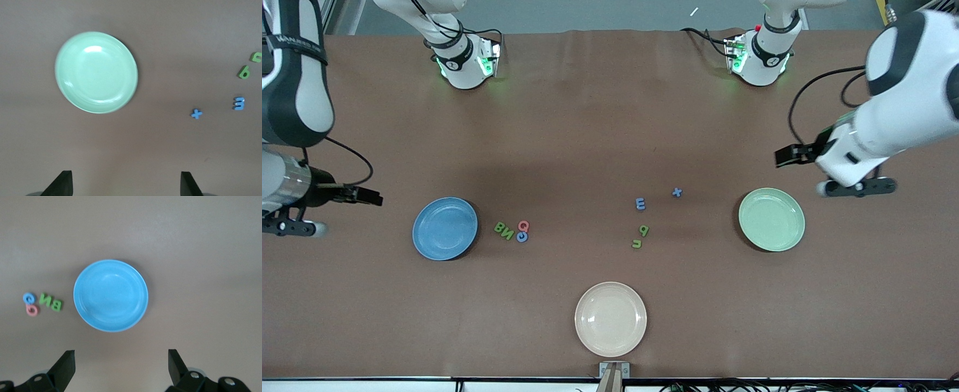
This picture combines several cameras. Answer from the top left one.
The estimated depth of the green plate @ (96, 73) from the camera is 47.2 cm.
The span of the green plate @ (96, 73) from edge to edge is 20.3 cm.
